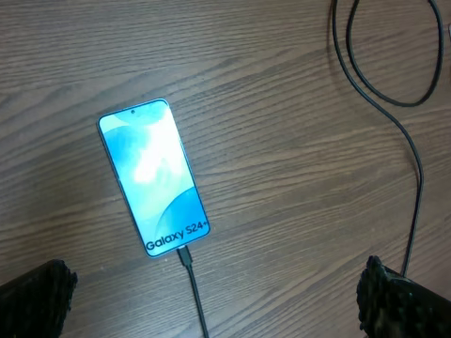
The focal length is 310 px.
[request] Is the phone at (x=138, y=130) rightward of where the gripper currently is?
[reply] No.
[request] depth of the phone at (x=138, y=130)
Use inches.
[reply] 12.4 inches.
